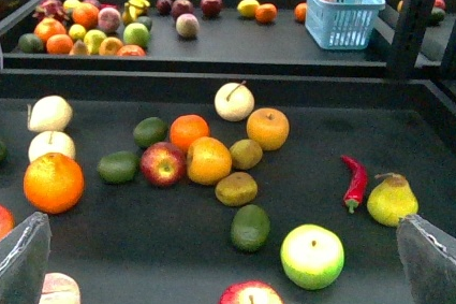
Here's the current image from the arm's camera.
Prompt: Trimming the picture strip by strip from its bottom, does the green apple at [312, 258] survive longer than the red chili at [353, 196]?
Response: no

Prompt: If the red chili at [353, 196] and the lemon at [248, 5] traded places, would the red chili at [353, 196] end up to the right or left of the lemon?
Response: left

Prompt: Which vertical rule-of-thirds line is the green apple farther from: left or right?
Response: left

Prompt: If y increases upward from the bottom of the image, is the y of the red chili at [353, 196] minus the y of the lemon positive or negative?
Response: negative

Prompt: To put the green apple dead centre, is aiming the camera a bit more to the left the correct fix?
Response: no

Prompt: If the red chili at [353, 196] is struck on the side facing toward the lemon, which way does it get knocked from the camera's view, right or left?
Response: right

